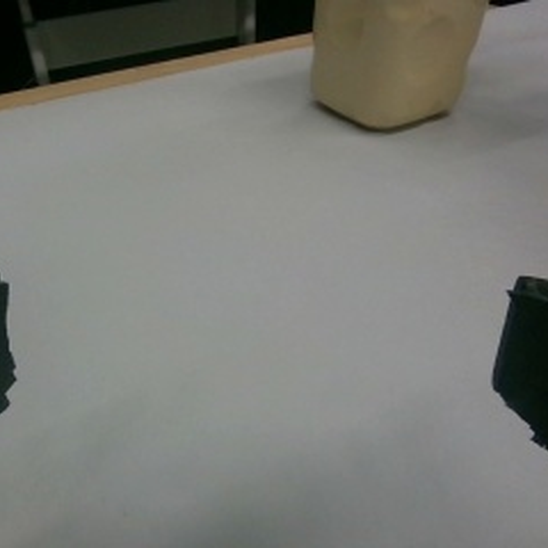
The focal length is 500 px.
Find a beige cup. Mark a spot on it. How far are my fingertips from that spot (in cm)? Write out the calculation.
Where the fingertips would meet: at (247, 307), depth ~ 11.4 cm
Beige cup: at (391, 44), depth ~ 28.5 cm
Ahead = object depth - fingertip depth = 28.5 - 11.4 = 17.1 cm
Right of the fingertips ~ 9.8 cm
Down from the fingertips ~ -14.1 cm
Distance = sqrt(ahead**2 + right**2 + down**2) = sqrt(17.1**2 + 9.8**2 + (-14.1)**2) = 24.2 cm
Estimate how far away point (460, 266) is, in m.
0.222
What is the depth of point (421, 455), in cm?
15.5
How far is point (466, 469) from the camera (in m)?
0.151
